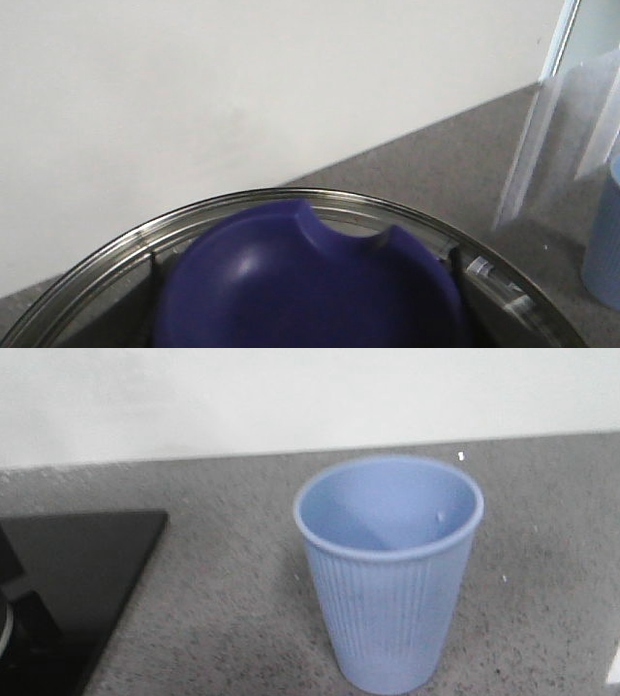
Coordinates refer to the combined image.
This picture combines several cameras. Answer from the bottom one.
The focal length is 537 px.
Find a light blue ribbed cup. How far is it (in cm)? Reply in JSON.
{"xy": [388, 578], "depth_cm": 21.2}
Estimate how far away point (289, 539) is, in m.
0.404
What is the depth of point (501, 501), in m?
0.414
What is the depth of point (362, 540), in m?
0.282
